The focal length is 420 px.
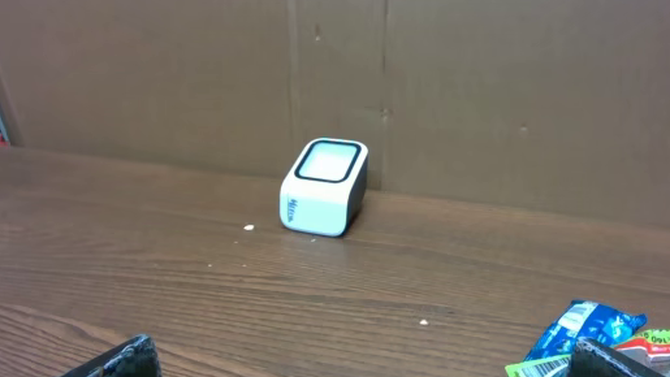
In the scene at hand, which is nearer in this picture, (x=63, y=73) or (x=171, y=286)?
(x=171, y=286)

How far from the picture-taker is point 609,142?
1.698 feet

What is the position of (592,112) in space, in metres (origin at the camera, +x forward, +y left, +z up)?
(0.513, -0.324, 0.096)

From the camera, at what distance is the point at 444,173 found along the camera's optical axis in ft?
2.01

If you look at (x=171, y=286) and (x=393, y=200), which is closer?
(x=171, y=286)

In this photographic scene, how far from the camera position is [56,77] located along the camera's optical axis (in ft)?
2.68

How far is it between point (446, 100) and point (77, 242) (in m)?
0.50

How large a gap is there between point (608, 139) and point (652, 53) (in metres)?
0.11

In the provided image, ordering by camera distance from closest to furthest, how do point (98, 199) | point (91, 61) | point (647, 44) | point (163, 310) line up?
point (163, 310) < point (647, 44) < point (98, 199) < point (91, 61)

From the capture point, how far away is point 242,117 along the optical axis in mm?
701

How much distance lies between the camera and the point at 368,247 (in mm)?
499

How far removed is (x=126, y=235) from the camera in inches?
21.38

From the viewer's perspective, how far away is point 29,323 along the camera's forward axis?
393 mm

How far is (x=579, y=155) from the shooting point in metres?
0.54

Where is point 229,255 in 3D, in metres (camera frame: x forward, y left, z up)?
(0.492, 0.121, -0.078)

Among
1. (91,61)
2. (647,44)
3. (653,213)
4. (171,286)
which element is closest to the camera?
(171,286)

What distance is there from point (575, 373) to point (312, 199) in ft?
1.43

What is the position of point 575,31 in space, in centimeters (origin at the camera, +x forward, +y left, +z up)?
(48.9, -28.6, 18.7)

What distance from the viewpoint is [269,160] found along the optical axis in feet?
2.33

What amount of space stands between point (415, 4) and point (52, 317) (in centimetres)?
52.9

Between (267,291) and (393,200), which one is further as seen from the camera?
(393,200)

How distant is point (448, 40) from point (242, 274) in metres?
0.39

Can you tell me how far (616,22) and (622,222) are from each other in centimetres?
25.5
